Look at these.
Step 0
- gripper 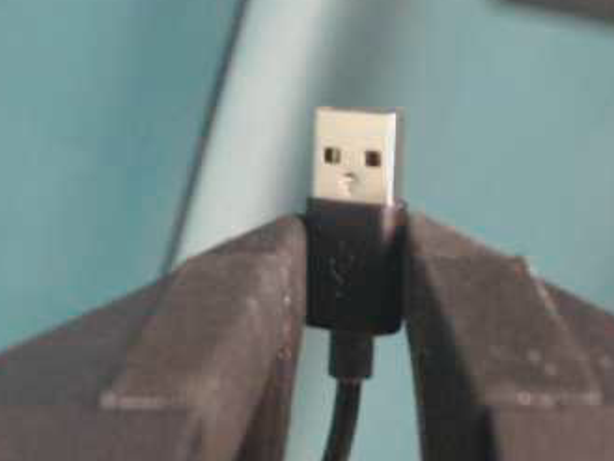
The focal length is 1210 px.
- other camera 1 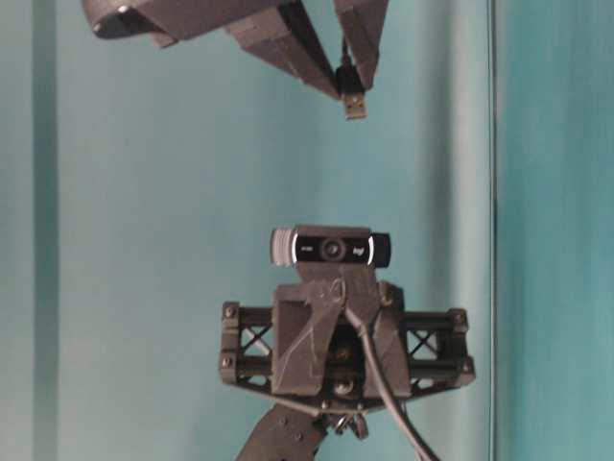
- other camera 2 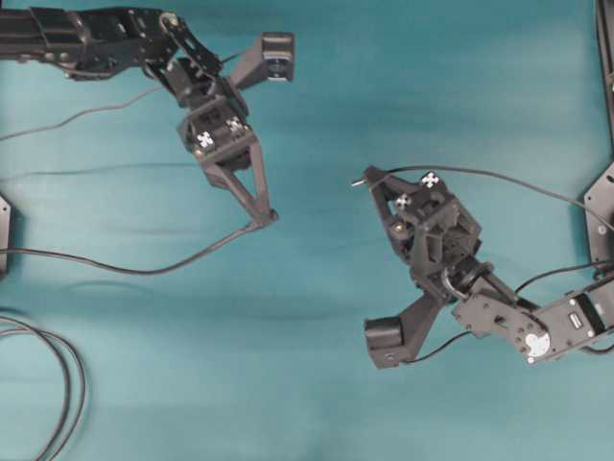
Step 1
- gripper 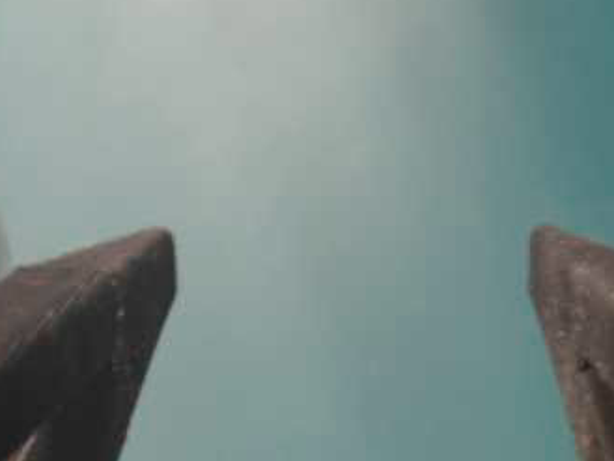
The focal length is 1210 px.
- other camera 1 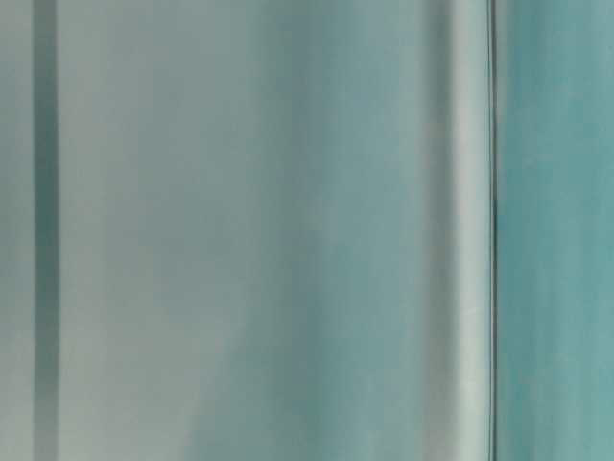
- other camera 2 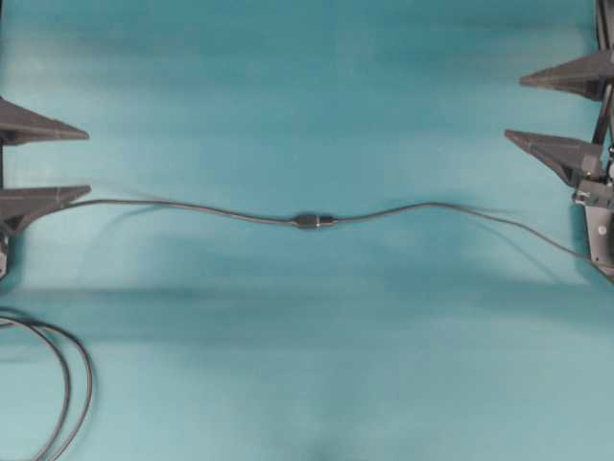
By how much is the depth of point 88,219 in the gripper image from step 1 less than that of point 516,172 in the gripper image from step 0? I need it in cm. 8 cm.
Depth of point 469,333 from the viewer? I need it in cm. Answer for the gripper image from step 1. 43 cm.
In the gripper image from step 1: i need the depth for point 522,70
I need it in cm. 53 cm.
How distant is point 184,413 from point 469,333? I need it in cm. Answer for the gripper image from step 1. 11 cm.
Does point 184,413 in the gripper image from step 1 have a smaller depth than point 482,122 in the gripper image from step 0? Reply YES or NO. YES.
